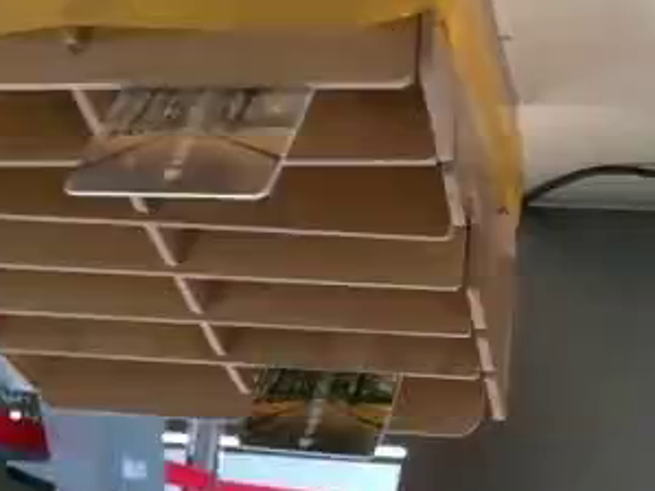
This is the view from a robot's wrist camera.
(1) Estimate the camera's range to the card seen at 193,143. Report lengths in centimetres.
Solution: 23.8 cm
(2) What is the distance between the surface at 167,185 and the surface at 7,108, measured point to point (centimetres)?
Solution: 8.9 cm
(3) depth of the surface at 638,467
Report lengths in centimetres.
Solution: 38.0 cm
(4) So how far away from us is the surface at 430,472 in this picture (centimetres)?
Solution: 40.3 cm
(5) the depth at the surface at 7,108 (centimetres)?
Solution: 29.8 cm
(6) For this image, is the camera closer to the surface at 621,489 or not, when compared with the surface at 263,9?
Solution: No
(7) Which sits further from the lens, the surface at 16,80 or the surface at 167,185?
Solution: The surface at 16,80
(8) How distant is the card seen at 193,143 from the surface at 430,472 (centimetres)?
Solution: 21.8 cm
